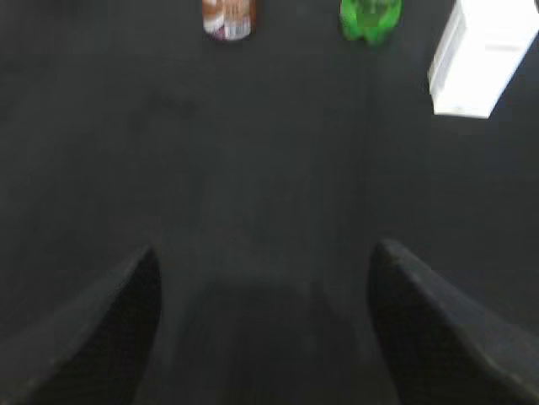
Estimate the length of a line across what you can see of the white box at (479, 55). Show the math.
Real span ≈ 6.3 cm
Edges: (440, 40), (515, 70)
Span in pixels = √((515 - 440)² + (70 - 40)²) = 81 px
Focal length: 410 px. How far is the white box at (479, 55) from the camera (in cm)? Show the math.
Distance from the camera = focal length × real span / span in pixels = 410 × 6.3 / 81 = 31.9 cm
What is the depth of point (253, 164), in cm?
33.0
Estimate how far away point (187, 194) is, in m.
0.314
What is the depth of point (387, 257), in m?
0.102
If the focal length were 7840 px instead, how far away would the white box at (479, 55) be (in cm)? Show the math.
Distance from the camera = focal length × real span / span in pixels = 7840 × 6.3 / 81 = 609.8 cm
